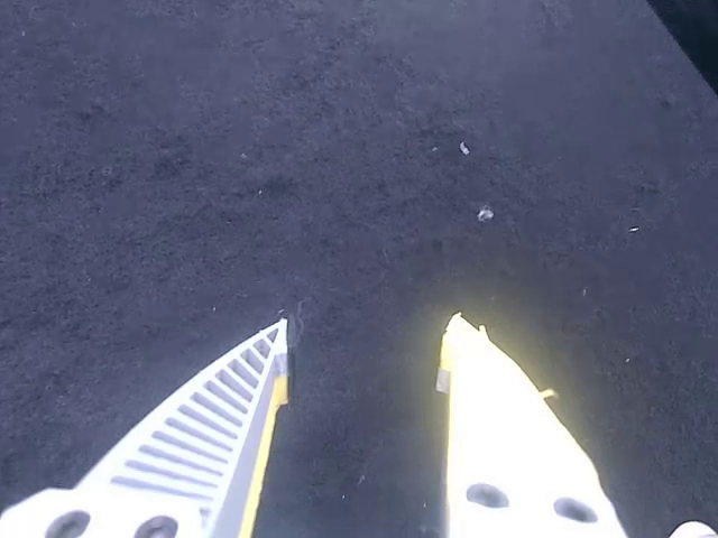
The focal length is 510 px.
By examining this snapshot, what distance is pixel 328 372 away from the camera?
21.3 cm

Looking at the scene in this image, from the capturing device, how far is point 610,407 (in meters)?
0.253

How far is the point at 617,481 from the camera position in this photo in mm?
240

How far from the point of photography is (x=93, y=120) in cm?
21.3

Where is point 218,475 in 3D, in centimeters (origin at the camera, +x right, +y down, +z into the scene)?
(-2.0, 3.4, 8.2)

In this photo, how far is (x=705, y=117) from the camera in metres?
0.363

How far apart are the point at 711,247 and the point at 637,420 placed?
13.6 cm

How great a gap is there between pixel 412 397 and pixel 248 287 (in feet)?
0.278

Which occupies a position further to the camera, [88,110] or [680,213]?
[680,213]

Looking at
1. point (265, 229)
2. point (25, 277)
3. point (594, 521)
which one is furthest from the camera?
point (265, 229)

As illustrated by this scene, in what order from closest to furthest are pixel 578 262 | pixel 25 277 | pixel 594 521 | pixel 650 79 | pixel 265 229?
pixel 594 521, pixel 25 277, pixel 265 229, pixel 578 262, pixel 650 79

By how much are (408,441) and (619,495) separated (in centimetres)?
10.9

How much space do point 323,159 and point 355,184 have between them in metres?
0.019

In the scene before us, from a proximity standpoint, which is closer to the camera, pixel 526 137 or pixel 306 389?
pixel 306 389

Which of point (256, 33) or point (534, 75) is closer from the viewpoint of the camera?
point (256, 33)

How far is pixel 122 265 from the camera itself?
0.650 ft

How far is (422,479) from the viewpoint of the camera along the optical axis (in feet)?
0.693

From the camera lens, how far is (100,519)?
0.067 m

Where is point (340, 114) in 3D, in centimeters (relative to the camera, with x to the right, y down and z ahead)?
(-0.3, -7.4, 25.6)

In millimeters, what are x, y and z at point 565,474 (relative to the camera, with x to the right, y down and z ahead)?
(35, 33, 80)

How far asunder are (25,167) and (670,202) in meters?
0.347

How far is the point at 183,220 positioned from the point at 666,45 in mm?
378

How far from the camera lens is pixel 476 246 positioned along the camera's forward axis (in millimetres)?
258
